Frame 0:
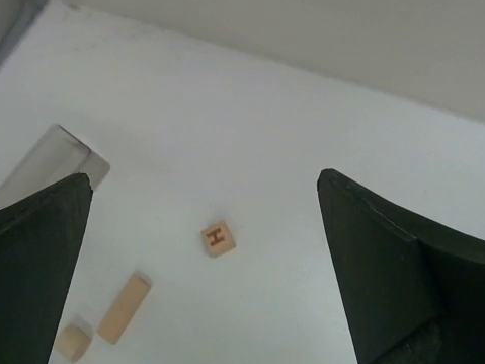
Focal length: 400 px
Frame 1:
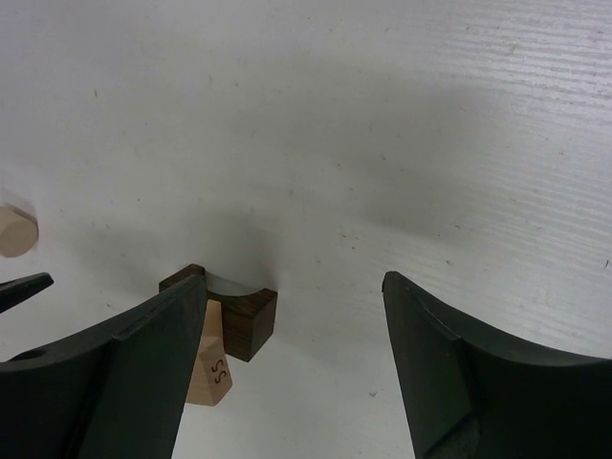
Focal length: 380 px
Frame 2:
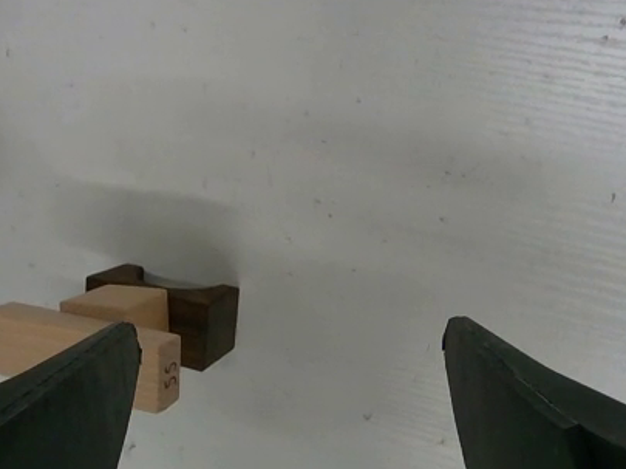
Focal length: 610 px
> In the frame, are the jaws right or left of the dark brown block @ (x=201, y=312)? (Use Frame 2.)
right
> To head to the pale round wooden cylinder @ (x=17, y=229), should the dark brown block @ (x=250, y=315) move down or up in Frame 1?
up
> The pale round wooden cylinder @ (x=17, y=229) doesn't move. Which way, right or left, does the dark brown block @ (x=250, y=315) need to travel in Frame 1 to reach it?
left
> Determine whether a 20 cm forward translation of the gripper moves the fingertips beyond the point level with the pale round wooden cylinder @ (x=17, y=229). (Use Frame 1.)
yes
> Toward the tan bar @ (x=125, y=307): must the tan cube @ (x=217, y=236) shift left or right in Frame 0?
left
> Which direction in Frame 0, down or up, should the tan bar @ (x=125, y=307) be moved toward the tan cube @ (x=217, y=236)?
up
